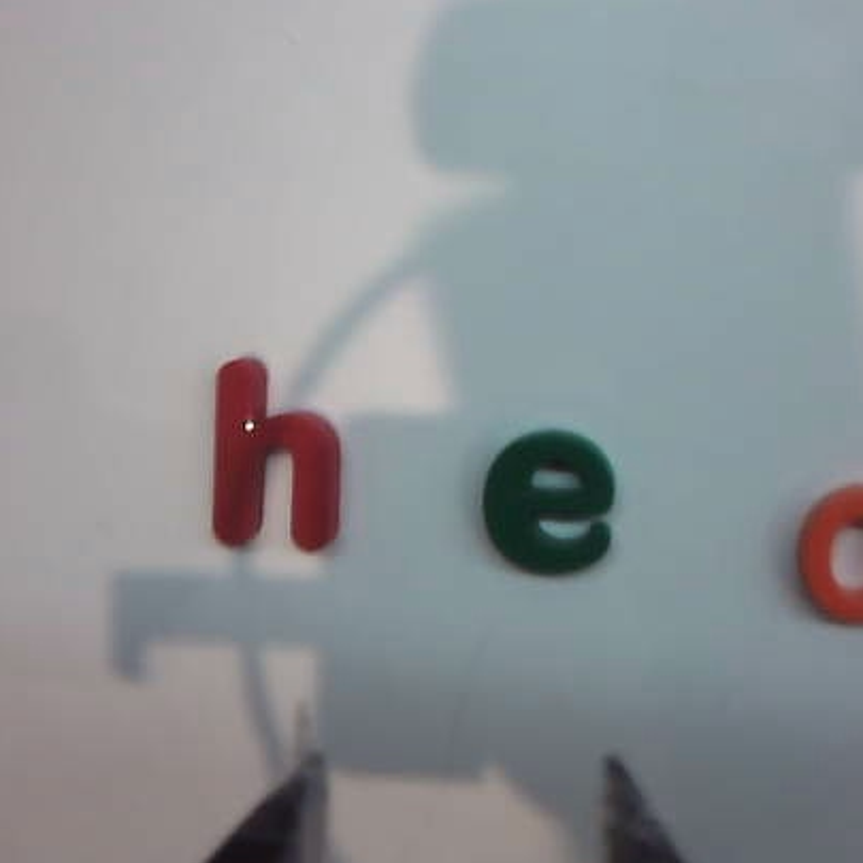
> Seen from behind a backlit sign showing this photo, does the dark red letter near x=248, y=435 appear to the left or right of the green letter near x=518, y=503?
A) left
B) right
B
> Someone meant to say 'the right one' of the green letter near x=518, y=503 and the dark red letter near x=248, y=435, as the camera sees them, but said 'the left one' by mistake. Which did they intend, the dark red letter near x=248, y=435 or the green letter near x=518, y=503?
A) the green letter
B) the dark red letter
A
